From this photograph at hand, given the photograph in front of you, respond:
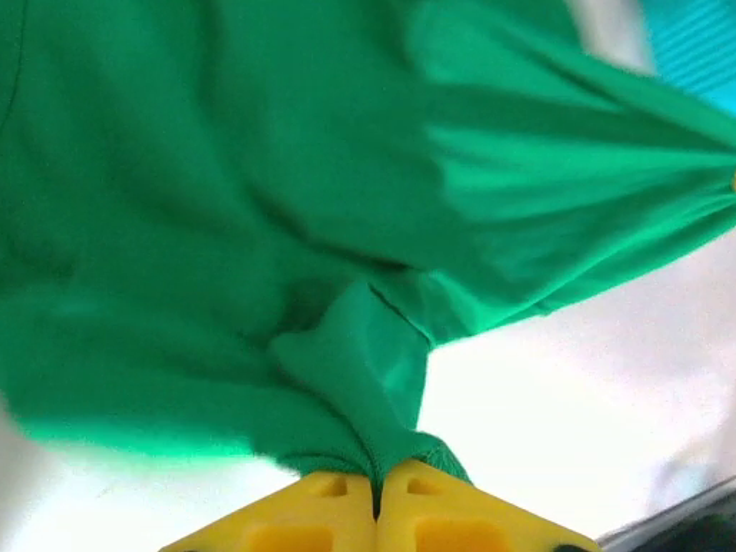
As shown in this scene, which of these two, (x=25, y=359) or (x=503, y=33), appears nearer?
(x=25, y=359)

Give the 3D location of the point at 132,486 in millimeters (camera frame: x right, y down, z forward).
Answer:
(-96, 86, 228)

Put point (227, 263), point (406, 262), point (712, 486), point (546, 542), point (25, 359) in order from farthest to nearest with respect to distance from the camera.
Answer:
point (712, 486)
point (406, 262)
point (227, 263)
point (25, 359)
point (546, 542)

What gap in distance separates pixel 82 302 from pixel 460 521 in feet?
0.600

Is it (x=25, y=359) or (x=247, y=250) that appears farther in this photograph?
(x=247, y=250)

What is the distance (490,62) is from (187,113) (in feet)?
0.548

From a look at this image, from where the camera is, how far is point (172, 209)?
23.7 cm

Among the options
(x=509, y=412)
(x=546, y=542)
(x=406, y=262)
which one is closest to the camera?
(x=546, y=542)

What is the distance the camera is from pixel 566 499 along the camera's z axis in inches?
15.07

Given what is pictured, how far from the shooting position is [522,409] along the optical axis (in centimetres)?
37.1

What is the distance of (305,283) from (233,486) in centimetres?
9.7

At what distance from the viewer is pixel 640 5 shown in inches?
22.39

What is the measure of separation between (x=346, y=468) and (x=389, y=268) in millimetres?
198

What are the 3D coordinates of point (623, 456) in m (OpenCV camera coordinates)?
(0.197, 0.140, 0.429)

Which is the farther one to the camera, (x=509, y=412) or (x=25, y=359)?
(x=509, y=412)

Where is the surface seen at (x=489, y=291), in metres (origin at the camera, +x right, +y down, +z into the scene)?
(0.065, 0.008, 0.299)

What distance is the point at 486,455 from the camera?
0.346 metres

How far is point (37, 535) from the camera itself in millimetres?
207

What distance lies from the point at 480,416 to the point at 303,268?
0.527 ft

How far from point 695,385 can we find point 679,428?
0.051m

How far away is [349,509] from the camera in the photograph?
73 millimetres

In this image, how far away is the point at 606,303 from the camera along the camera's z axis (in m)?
0.449

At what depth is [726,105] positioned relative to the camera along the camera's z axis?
20.58 inches
